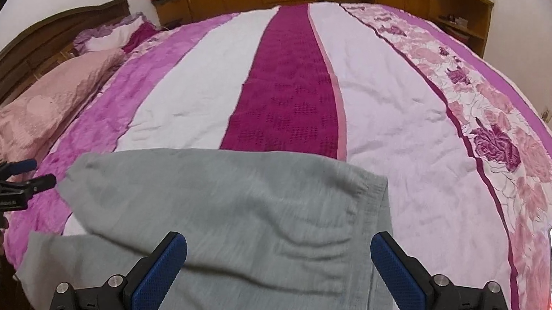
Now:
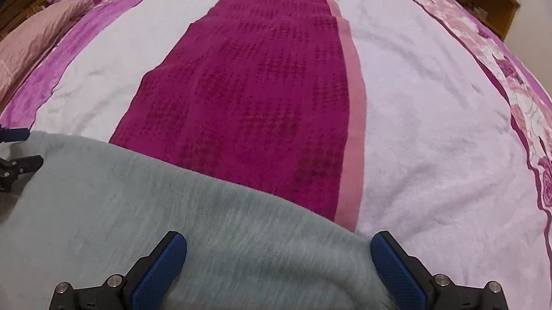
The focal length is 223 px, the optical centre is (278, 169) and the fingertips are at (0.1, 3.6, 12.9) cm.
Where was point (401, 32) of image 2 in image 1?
[370, 76]
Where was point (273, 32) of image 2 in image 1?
[296, 90]
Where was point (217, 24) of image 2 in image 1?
[261, 85]
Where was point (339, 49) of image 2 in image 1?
[333, 97]
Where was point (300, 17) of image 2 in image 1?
[309, 78]
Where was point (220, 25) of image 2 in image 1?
[263, 85]
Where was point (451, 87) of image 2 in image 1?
[398, 106]
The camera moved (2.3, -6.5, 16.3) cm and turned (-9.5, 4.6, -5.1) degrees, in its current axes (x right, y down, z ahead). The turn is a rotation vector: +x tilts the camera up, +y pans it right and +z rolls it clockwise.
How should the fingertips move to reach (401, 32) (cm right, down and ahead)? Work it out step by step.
Same point in image 1: (370, 76)
Lens distortion: too large to triangulate
Depth by eye: about 19.8 cm
Right of the camera: about 14.6 cm
Down from the camera: about -16.4 cm
Offset = (right, down, depth) - fingertips = (14.6, -16.4, 19.8) - (0.1, 3.6, 12.9) = (14.5, -20.0, 6.9) cm
Would closing now pinch that exact spot? no
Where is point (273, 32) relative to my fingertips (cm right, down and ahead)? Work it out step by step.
Same point in image 1: (296, 90)
Lens distortion: too large to triangulate
Depth by eye: about 19.0 cm
Right of the camera: about -0.5 cm
Down from the camera: about -13.7 cm
Offset = (right, down, depth) - fingertips = (-0.5, -13.7, 19.0) - (0.1, 3.6, 12.9) = (-0.6, -17.3, 6.1) cm
Would closing now pinch that exact spot? no
